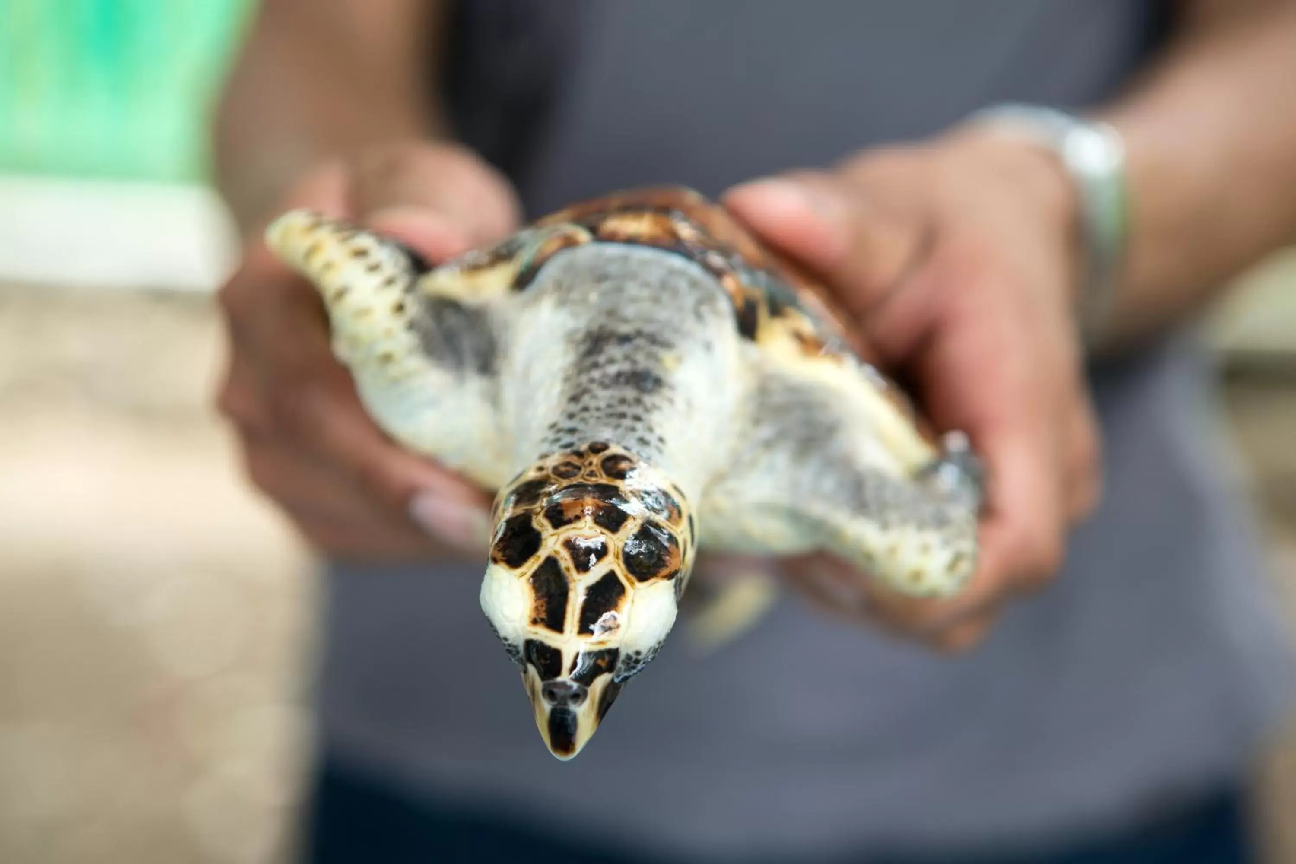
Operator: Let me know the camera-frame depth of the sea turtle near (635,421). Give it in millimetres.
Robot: Its depth is about 374 mm.
